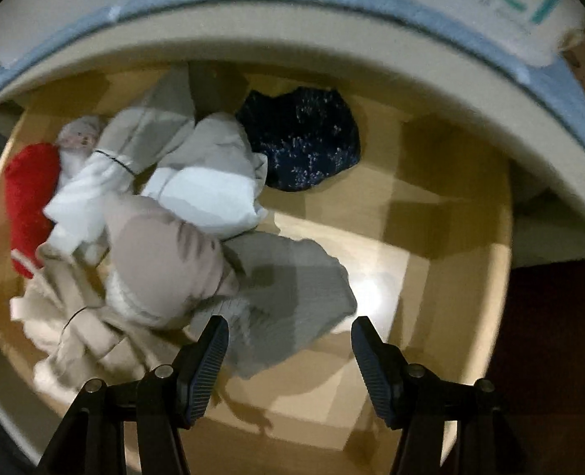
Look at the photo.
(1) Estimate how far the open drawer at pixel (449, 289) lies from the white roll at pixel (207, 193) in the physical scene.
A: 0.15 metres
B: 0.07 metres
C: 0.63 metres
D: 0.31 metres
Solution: A
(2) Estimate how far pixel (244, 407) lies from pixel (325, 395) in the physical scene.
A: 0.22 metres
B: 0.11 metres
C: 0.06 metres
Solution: C
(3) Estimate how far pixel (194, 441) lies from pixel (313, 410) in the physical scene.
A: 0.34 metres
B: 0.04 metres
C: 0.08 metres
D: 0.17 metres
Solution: C
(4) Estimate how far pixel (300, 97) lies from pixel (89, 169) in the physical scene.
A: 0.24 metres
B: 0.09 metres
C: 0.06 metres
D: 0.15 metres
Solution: D
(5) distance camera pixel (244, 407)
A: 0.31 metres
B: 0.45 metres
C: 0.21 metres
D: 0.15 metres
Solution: D
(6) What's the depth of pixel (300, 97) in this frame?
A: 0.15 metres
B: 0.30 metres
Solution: A
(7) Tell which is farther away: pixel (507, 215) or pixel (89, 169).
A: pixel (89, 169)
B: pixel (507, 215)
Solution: A
